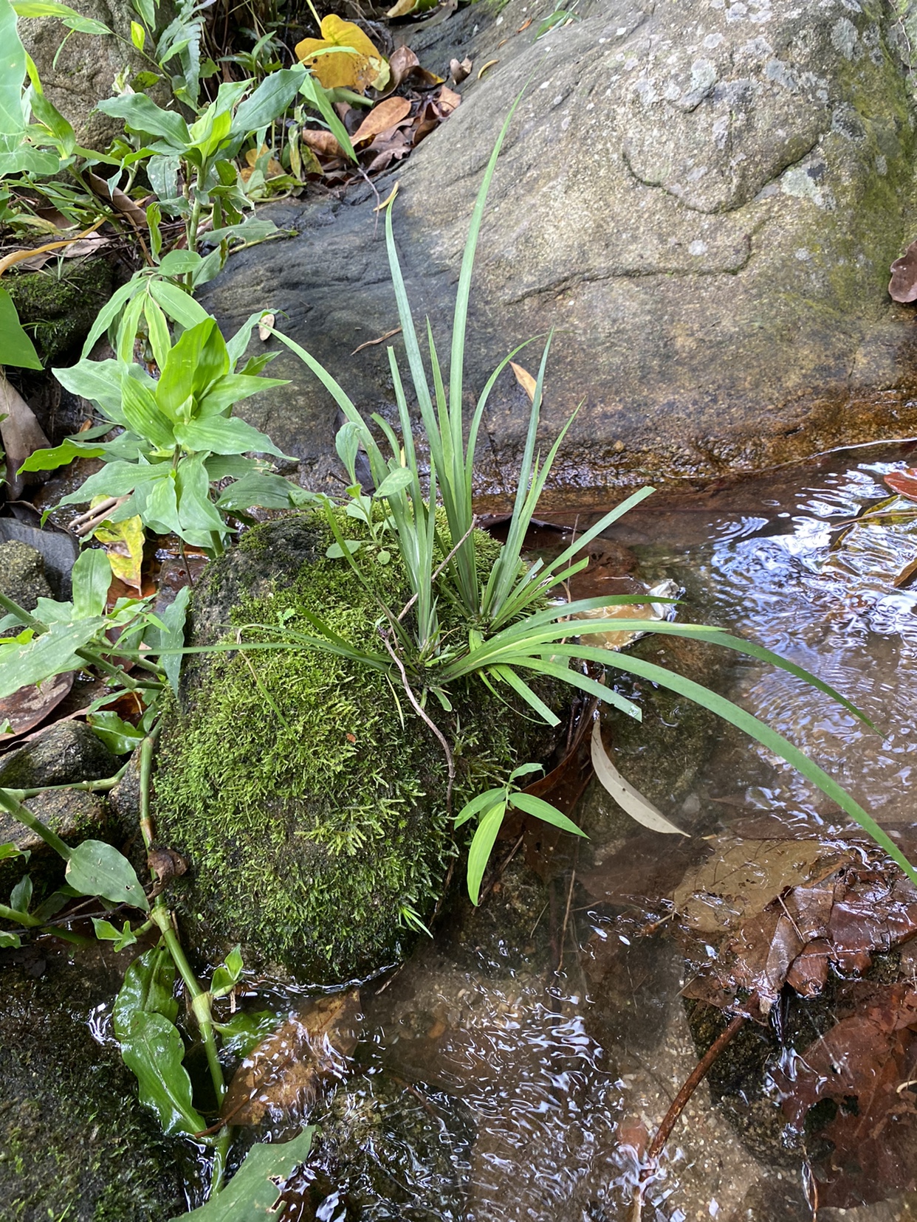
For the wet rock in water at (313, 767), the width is 8 inches.
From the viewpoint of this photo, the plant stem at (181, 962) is 15 inches away.
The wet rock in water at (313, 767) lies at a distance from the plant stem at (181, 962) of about 4 inches.
